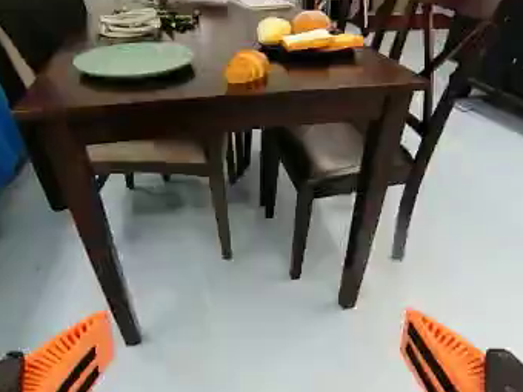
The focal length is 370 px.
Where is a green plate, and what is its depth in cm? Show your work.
Location: (128, 59)
Edges: (74, 65), (192, 56)
Apparent size = sqrt((192 - 74)^2 + (65 - 56)^2) = 118 px
Physical size ≈ 24.8 cm
Depth = focal length * physical size / apparent size = 370 * 24.8 / 118 = 77.8 cm
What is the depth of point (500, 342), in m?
1.094
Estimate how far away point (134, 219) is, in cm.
152.1
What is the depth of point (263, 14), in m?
1.272
